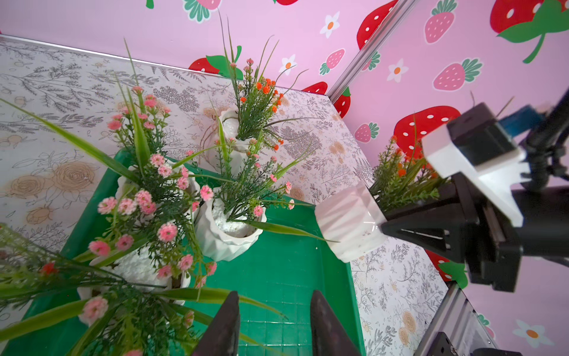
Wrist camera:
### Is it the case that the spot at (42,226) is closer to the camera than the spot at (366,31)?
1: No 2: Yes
2

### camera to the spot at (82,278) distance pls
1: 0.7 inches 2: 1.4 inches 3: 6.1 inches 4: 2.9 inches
3

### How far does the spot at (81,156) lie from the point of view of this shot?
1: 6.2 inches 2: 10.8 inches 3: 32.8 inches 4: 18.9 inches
2

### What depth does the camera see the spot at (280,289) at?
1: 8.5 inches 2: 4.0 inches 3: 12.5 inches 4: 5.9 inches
3

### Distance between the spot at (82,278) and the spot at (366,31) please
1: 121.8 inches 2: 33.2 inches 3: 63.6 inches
2

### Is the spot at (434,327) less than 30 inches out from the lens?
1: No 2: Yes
2

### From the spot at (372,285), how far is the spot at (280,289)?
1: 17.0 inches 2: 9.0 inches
2

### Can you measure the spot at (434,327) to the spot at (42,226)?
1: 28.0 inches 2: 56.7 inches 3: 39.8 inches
1

